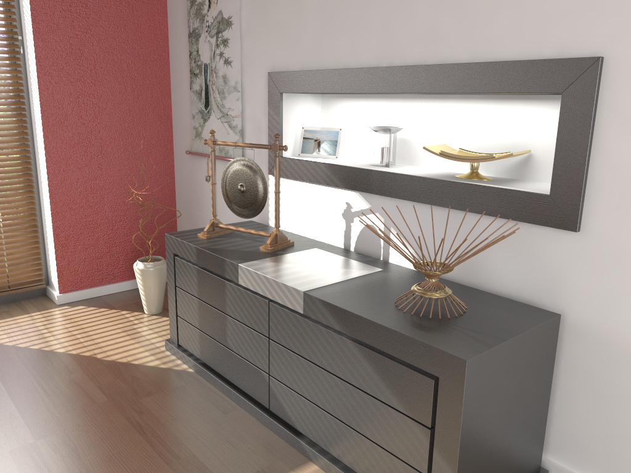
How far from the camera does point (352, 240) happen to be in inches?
96.5

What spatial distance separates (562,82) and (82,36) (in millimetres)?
2663

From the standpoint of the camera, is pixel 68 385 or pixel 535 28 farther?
pixel 68 385

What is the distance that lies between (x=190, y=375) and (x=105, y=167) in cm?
155

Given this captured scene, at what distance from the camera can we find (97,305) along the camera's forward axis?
3341 millimetres

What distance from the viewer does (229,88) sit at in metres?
3.00

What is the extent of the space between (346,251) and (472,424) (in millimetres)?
1041

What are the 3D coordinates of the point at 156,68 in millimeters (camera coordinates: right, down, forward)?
(-1006, -1068, 3464)

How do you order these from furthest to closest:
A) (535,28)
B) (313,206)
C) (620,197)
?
(313,206) → (535,28) → (620,197)

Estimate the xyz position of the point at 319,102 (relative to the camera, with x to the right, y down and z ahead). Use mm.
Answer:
(21, -696, 2836)

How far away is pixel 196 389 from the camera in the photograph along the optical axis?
2.39 meters

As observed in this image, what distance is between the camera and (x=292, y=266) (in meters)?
2.12

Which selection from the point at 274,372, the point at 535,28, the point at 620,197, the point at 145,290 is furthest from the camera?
the point at 145,290

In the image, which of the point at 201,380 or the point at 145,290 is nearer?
the point at 201,380

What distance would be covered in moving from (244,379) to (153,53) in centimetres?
223

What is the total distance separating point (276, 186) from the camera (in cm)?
233

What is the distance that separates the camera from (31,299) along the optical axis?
3423 millimetres

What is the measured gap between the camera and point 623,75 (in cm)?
152

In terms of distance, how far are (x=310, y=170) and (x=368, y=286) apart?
0.84 m

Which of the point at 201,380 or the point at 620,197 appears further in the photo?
the point at 201,380

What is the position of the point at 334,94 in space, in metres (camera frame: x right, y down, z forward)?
(0.09, -0.72, 2.76)

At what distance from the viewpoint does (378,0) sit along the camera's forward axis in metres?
2.14

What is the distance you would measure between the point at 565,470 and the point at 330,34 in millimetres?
1903
